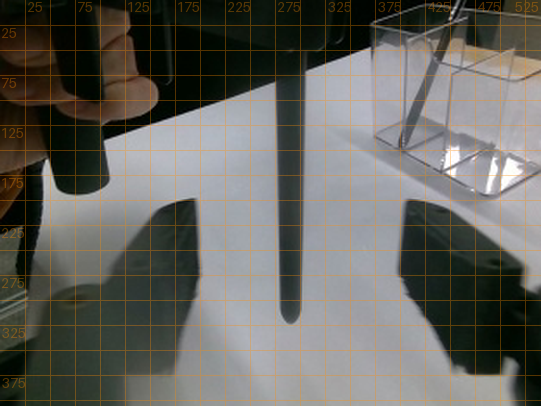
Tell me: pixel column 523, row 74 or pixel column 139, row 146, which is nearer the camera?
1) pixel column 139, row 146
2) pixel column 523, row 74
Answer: 2)
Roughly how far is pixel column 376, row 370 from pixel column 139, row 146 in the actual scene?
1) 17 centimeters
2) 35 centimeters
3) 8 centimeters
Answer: 2)
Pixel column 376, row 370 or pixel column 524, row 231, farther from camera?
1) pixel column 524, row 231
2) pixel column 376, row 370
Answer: 1)
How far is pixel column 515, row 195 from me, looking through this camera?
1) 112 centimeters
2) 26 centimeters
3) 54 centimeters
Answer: 2)
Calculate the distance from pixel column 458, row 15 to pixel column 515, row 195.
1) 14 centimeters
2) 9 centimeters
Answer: 1)
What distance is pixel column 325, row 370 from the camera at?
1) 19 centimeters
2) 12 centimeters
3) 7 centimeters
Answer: 1)
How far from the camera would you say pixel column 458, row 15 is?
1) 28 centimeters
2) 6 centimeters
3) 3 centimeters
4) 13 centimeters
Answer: 1)
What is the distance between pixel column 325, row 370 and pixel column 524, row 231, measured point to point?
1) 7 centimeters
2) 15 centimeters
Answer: 2)
